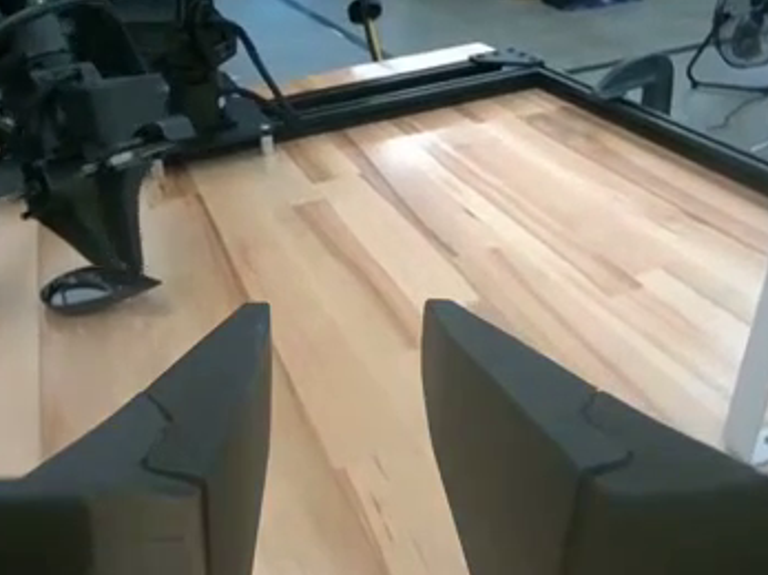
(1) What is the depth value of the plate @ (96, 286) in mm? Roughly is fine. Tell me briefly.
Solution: Close to 486 mm.
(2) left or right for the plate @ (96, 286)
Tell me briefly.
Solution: Left, no doubt.
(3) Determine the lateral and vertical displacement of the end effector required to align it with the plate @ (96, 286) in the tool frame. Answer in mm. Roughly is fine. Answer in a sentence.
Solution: The gripper should go 138 mm to the left and 164 mm down.
